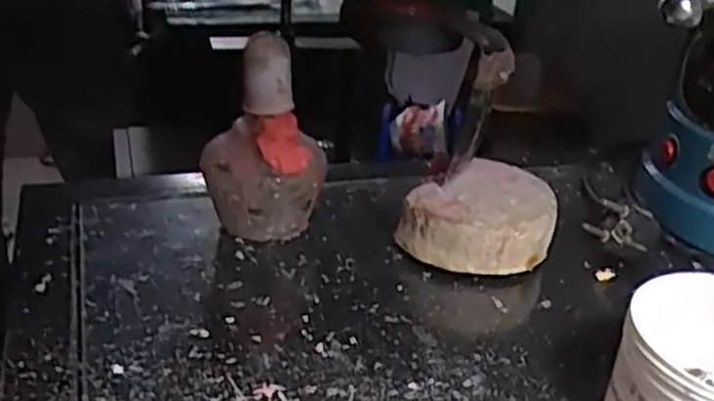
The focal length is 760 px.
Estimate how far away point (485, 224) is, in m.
0.449
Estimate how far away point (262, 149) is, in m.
0.427
